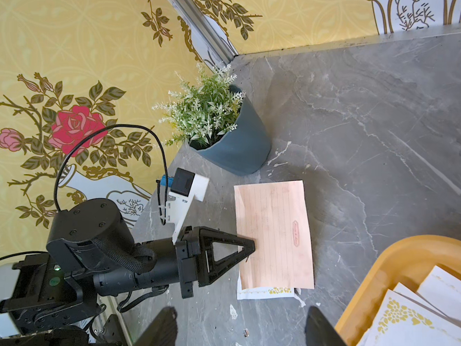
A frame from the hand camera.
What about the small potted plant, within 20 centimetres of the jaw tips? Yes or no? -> No.
